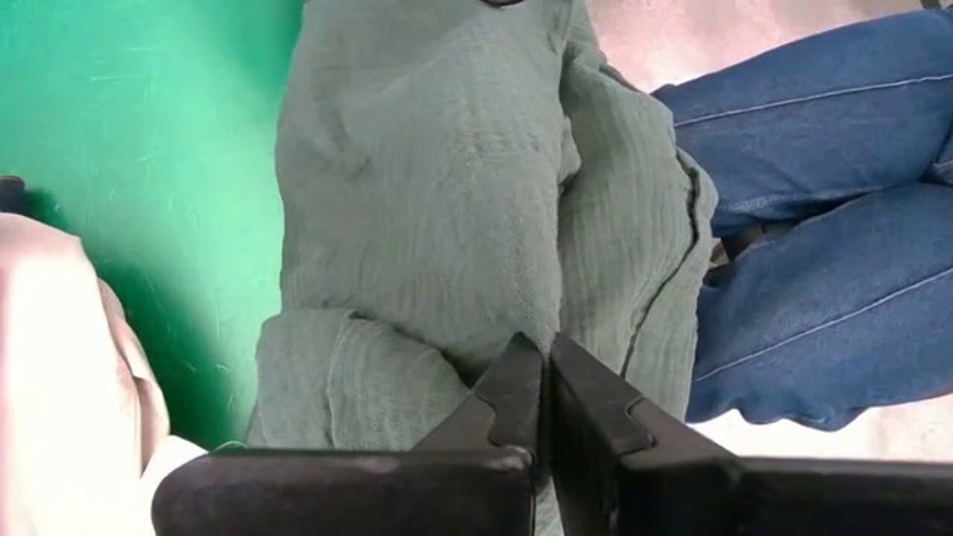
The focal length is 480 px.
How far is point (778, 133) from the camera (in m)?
0.485
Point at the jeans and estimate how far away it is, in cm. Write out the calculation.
Location: (815, 127)
Endpoints: (802, 41), (841, 426)
Size in pixels = √((841 - 802)² + (426 - 41)²) = 387 px
Actual size ≈ 39.9 cm
Distance from the camera = focal length × actual size / size in pixels = 480 × 39.9 / 387 = 49.5 cm
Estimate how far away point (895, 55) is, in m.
0.496
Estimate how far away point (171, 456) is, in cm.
23.6
